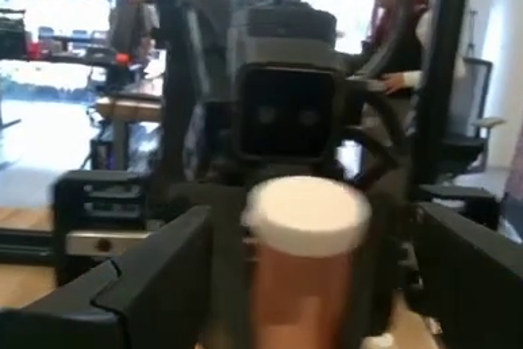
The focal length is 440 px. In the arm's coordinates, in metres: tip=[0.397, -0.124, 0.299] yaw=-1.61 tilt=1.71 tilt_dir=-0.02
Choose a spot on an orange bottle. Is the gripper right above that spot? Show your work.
Orange bottle: pixel (308, 211)
Going straight down, the gripper lands at: (312, 223)
Error right in the image ≈ -0.003 m
Error up in the image ≈ -0.006 m (measured parallel to the ground, though from here the point appears above the landing spot)
Image right, in the arm's axes = (cos(yaw), sin(yaw)) = (cos(-1.61), sin(-1.61)) = (-0.039, -0.999)
Image up, in the arm's axes = (-sin(yaw), cos(yaw)) = (0.999, -0.039)
Move = error right * image right + error up * image up = -0.003 * (-0.039, -0.999) + (-0.006) * (0.999, -0.039) = (-0.006, 0.003) m
Target = tip + move = (0.397, -0.124) + (-0.006, 0.003) = (0.391, -0.121) m
Length of the move = sqrt((-0.006)^2 + 0.003^2) = 0.007 m
Lined up (within 0.02 m)? 0.007 < 0.02, so yes
